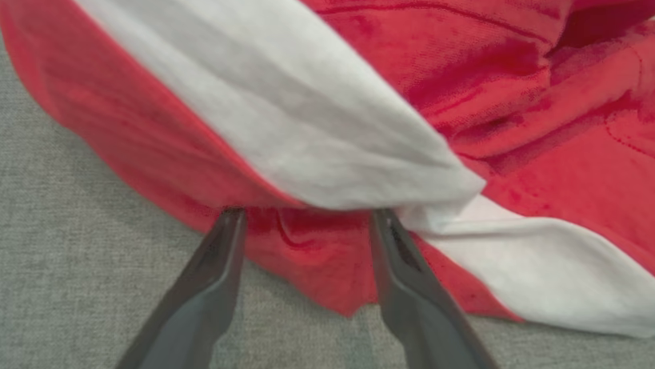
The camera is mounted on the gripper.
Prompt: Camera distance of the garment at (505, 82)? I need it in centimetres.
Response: 12.4

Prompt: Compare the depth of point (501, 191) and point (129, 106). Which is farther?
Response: point (501, 191)

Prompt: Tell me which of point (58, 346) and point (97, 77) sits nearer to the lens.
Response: point (97, 77)

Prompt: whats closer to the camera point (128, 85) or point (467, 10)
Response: point (128, 85)

